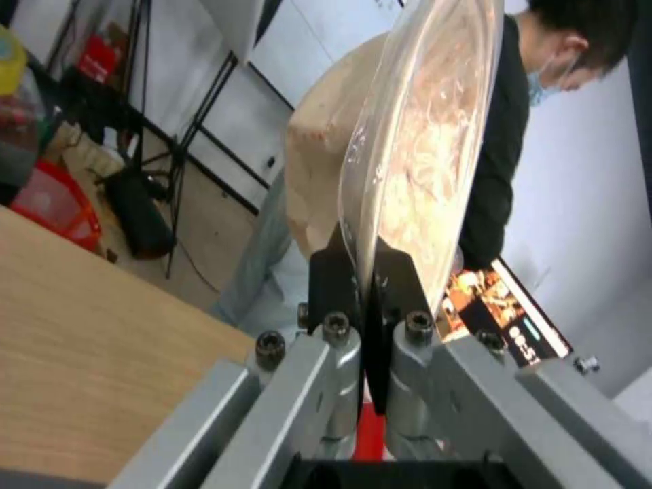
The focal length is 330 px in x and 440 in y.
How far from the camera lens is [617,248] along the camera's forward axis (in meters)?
3.773

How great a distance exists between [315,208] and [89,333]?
36.6 centimetres

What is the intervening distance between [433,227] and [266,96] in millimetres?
2445

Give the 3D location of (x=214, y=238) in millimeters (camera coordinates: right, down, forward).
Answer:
(-735, -37, 2217)

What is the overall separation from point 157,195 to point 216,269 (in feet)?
1.531

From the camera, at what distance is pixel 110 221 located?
1.544 meters

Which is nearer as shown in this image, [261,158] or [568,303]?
[261,158]

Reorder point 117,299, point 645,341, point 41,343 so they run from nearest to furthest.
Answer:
point 41,343 → point 117,299 → point 645,341

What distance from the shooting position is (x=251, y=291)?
939mm

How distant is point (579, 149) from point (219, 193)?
10.952 ft

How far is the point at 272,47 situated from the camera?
7.134 feet

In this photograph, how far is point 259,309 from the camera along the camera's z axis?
90.8 centimetres

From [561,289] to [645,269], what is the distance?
1.152m

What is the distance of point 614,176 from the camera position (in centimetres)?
331.9

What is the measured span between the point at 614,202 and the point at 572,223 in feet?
1.568

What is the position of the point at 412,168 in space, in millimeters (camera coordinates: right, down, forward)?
(45, -30, 168)

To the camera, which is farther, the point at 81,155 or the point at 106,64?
the point at 106,64

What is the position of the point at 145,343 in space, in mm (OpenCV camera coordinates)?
(-238, 97, 434)

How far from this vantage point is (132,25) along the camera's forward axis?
6.345 ft

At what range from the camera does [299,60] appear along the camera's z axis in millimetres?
2258

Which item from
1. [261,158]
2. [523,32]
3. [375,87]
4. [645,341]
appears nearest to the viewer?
[375,87]

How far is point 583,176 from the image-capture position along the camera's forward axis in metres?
3.236

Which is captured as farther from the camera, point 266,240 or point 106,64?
point 106,64
